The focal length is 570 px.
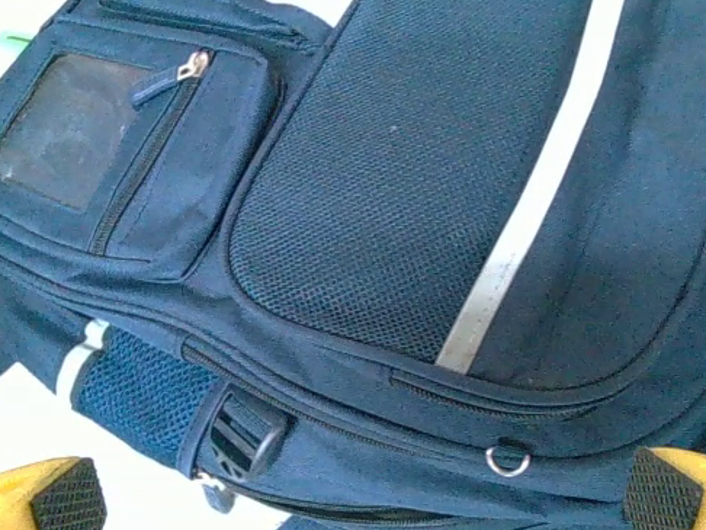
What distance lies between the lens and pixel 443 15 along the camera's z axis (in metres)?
0.243

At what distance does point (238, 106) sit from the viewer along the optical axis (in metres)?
0.243

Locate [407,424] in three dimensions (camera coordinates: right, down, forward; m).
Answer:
(0.019, 0.056, 0.197)

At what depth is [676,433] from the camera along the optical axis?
0.183 meters

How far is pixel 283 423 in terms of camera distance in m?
0.231

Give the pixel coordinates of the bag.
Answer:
(469, 177)

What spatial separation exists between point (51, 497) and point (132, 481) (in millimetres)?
253

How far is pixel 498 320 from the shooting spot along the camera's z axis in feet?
0.581

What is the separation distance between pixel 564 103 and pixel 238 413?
0.175m

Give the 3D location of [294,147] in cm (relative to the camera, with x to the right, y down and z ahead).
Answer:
(-2.3, -4.6, 22.4)

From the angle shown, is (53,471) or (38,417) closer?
(53,471)

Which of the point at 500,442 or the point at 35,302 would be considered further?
the point at 35,302

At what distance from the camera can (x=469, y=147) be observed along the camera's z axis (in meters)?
0.209

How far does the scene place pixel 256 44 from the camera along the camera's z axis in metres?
0.265

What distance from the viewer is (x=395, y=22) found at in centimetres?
24.6

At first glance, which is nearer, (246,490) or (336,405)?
(336,405)

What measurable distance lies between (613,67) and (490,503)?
16.3 centimetres

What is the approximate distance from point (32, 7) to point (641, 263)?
1.980ft
